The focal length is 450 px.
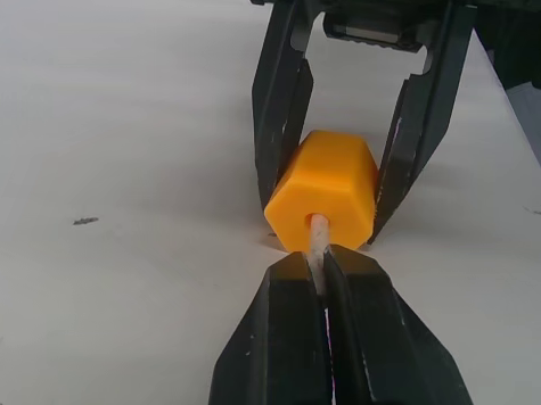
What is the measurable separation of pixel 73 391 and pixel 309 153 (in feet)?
0.295

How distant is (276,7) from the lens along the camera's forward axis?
5.70 inches

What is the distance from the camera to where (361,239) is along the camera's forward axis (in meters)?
0.132

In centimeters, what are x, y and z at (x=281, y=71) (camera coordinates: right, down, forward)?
(0.4, -4.0, 13.8)

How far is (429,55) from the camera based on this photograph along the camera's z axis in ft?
0.455

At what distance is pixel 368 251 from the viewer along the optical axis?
143mm

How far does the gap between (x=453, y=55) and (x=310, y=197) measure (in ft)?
0.193

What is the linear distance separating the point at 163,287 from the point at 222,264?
0.019 meters

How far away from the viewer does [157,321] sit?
0.120 m

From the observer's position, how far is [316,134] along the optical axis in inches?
5.78

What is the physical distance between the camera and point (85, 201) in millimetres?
156

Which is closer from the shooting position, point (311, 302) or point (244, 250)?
point (311, 302)

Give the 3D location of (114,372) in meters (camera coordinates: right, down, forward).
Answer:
(-0.038, 0.042, 0.108)

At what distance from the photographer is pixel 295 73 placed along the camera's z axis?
0.140 meters

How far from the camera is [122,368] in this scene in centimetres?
10.9

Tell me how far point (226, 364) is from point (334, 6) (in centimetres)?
12.8

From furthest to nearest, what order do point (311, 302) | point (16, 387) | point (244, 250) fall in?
1. point (244, 250)
2. point (16, 387)
3. point (311, 302)

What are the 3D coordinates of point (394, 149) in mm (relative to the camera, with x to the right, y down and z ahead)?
(36, -15, 129)

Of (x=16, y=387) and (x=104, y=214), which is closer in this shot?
(x=16, y=387)

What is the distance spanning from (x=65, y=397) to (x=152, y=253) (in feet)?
0.155

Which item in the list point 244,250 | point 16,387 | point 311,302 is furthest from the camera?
point 244,250

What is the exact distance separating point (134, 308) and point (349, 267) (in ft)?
0.226

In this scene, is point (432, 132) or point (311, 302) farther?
point (432, 132)
